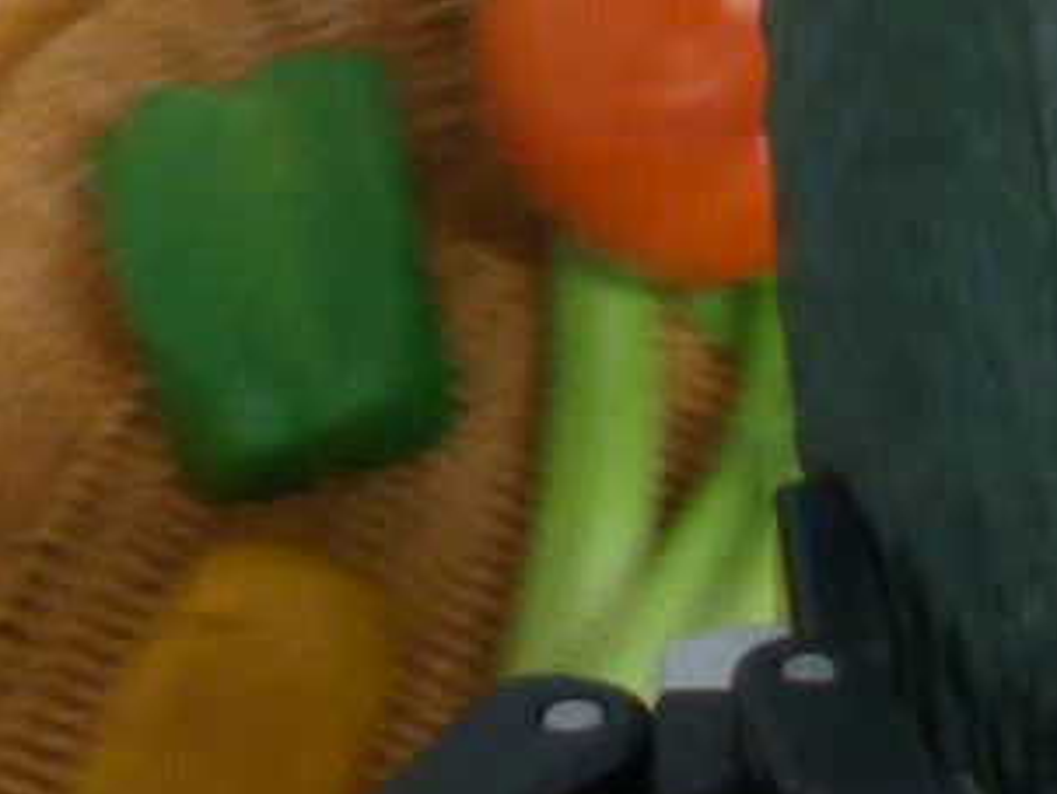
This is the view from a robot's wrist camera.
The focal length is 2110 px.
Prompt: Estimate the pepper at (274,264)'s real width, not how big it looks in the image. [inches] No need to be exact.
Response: ~2 inches

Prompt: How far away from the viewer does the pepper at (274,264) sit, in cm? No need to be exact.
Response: ~41 centimeters

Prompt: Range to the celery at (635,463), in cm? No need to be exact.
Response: ~44 centimeters

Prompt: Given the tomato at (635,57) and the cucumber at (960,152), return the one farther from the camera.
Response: the tomato

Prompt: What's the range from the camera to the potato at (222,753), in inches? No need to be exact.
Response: ~17 inches

